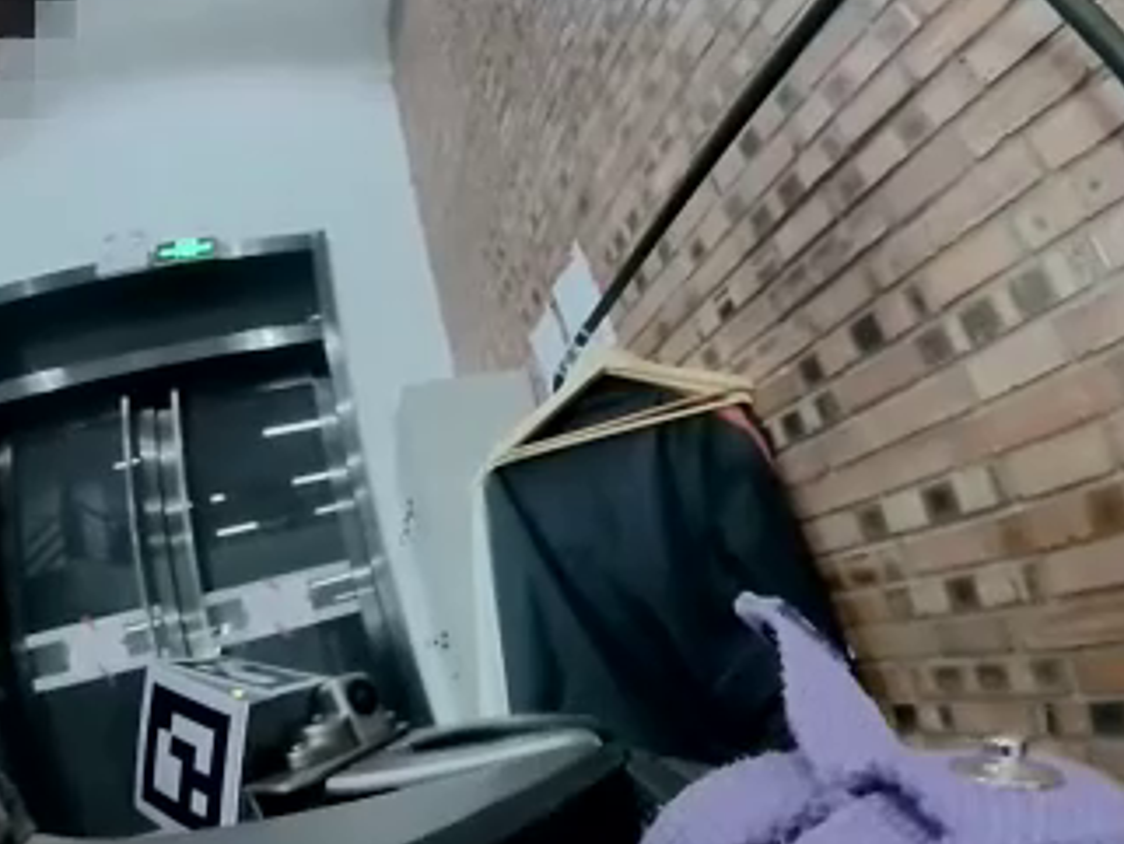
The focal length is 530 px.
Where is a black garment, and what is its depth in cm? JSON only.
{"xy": [628, 541], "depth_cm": 80.0}
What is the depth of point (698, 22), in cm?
77.0
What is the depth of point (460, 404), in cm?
155.9
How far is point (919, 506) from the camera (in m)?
0.66
